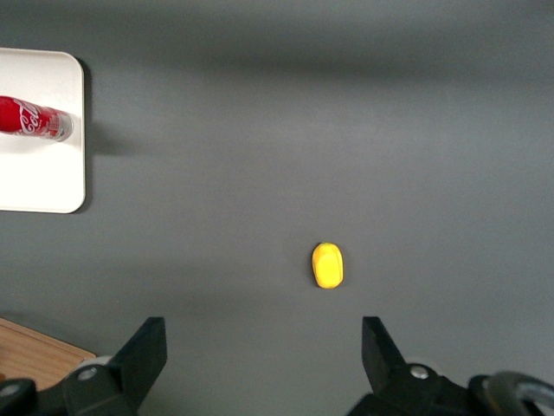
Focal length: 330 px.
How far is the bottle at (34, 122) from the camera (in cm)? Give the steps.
Actual size ≈ 4.3 cm
Opposite edges: (33, 135), (37, 106)
Size in the image = √((37 - 33)² + (135 - 106)²) = 29 px
Depth = focal length × actual size / size in the image = 330 × 4.3 / 29 = 48.9 cm
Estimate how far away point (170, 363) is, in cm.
61.5
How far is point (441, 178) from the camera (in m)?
0.591
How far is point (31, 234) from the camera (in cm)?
58.2
